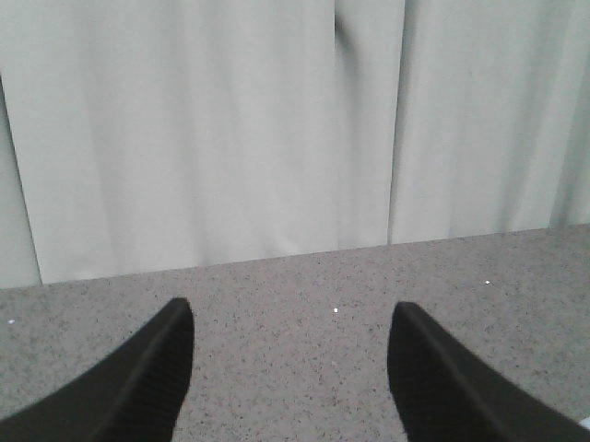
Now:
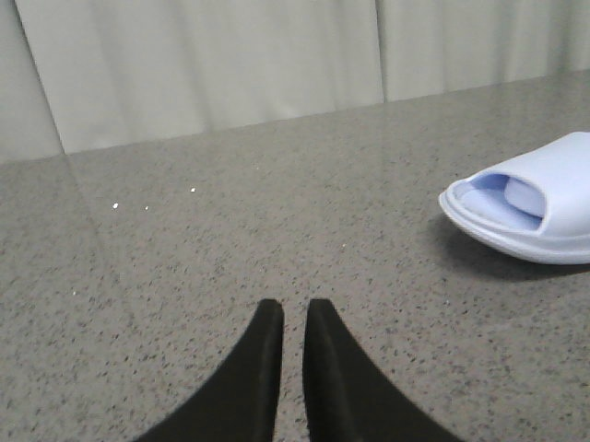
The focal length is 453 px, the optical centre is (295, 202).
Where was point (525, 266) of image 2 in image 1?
out of view
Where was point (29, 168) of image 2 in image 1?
[1, 306]
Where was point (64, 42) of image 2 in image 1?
[57, 178]
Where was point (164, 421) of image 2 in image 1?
on the gripper
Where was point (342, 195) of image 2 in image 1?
[356, 423]
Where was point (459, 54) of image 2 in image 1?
[467, 202]
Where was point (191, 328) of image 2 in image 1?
out of view
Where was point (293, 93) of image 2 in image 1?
[297, 231]
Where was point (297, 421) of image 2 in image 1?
out of view
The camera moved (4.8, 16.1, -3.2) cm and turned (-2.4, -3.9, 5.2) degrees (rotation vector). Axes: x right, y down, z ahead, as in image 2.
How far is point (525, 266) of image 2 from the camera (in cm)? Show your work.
Match in image 1: out of view, so can't triangulate
Depth ≈ 28.7 cm
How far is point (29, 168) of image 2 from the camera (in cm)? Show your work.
Match in image 1: (1, 306)
Lens distortion: small
With the camera's turn undone = (1, 306) rotated by (2.4, 3.9, -5.2) degrees = (55, 306)
Parallax in y = 306 - 168 = 138 px
Pixels from centre = 306 - 202 = 104 px
Depth = (focal length · move down - pixels from centre · move ahead) / parallax = (453 · 16.1 - 104 · (-3.2)) / 138 = (7293.3 - (-332.8)) / 138 = 7626.1 / 138 = 55.3 cm
